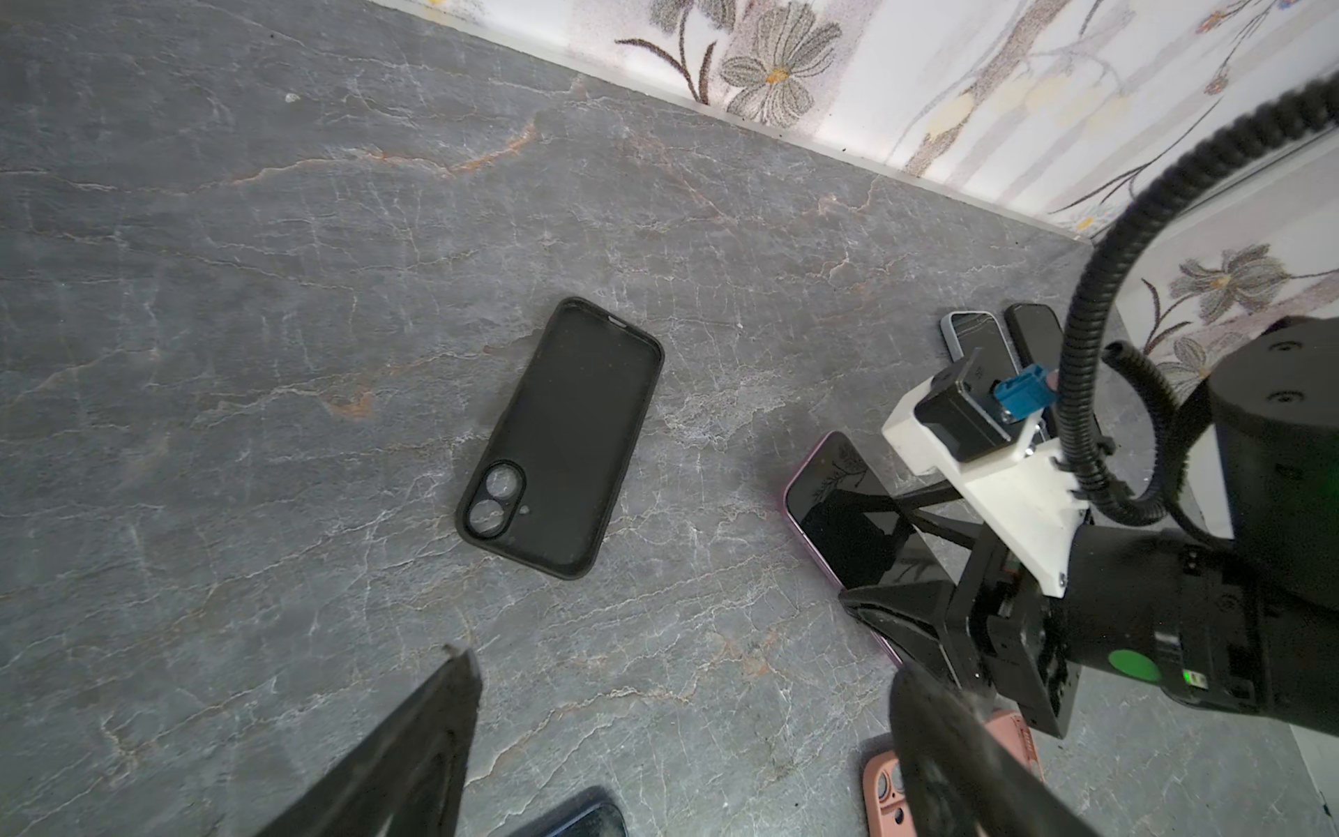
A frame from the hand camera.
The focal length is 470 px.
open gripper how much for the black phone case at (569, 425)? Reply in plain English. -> Something like 7.5 centimetres.
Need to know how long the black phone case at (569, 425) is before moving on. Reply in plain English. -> Around 15.1 centimetres long.
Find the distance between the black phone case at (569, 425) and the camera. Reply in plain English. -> Estimated at 27.3 centimetres.
